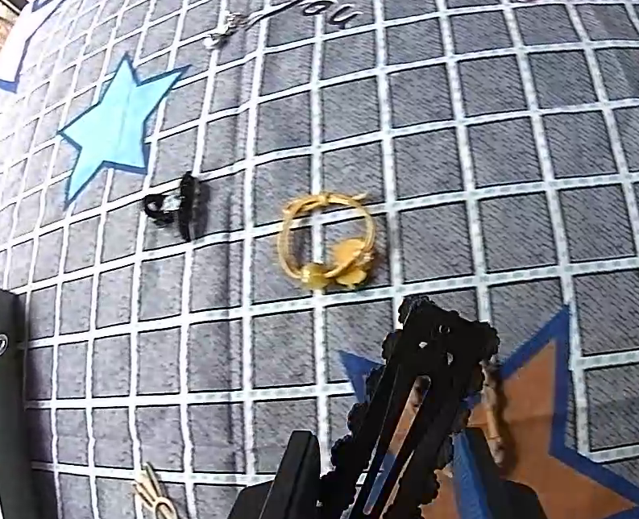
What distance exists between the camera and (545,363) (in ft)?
0.653

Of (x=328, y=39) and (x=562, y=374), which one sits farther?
(x=328, y=39)

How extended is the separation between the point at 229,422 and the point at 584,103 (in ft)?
0.826

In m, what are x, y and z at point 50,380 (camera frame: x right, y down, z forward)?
(-0.190, 0.077, 0.303)

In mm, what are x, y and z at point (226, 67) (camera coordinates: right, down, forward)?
(-67, -134, 324)

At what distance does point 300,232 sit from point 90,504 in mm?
215

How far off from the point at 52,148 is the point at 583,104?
0.396m

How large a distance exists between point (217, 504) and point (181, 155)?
212 mm

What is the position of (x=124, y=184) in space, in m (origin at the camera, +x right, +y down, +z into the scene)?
(-0.135, -0.054, 0.324)

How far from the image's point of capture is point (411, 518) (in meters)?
0.108

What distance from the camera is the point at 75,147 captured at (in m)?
0.363

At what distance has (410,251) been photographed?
237 mm

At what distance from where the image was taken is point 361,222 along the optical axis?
0.824 feet

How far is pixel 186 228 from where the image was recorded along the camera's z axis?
286 millimetres

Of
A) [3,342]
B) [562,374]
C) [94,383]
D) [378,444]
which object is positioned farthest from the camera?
[3,342]

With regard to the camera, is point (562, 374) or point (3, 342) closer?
point (562, 374)

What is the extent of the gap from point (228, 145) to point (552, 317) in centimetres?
20.9

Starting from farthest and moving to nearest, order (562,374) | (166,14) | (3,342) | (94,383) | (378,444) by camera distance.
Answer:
(166,14), (3,342), (94,383), (562,374), (378,444)

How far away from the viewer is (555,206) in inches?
8.59

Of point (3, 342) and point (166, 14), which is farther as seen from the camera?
point (166, 14)

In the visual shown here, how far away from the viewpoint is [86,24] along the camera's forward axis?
1.405 ft

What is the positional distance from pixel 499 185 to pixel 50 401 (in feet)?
1.025

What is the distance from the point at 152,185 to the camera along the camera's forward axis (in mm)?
311
